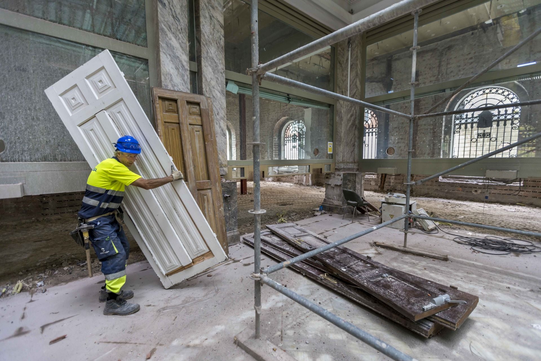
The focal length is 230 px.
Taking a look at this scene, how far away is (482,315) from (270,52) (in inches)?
210

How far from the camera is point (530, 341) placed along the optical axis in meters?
1.82

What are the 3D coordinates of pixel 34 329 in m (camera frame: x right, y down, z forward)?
(-2.04, 1.29, 1.97)

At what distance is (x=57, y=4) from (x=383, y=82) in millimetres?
5967

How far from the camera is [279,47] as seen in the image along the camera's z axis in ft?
16.6

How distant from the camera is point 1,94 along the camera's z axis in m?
2.41

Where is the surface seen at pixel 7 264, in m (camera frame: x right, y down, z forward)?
(-3.75, 1.21, 3.25)

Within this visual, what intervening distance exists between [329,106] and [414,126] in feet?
9.61

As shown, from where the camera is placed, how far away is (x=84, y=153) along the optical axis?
238cm

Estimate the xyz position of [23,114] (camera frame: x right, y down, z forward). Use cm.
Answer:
(-275, -73, 253)

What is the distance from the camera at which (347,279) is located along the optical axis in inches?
97.7

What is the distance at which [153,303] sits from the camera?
234 centimetres

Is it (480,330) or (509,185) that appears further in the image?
(509,185)

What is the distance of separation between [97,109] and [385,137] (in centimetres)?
567

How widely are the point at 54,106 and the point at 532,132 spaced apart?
23.9ft

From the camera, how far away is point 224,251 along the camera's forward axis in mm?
2805

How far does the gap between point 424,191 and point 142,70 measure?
37.8ft

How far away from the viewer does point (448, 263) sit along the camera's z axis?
3230 mm

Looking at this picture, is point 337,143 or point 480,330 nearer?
point 480,330

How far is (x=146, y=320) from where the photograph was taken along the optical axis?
208 centimetres

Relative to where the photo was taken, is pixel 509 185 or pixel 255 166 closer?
pixel 255 166

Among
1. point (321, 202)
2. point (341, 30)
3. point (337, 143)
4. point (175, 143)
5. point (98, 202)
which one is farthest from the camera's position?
point (321, 202)

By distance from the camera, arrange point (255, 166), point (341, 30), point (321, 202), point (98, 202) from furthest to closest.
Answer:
1. point (321, 202)
2. point (98, 202)
3. point (255, 166)
4. point (341, 30)
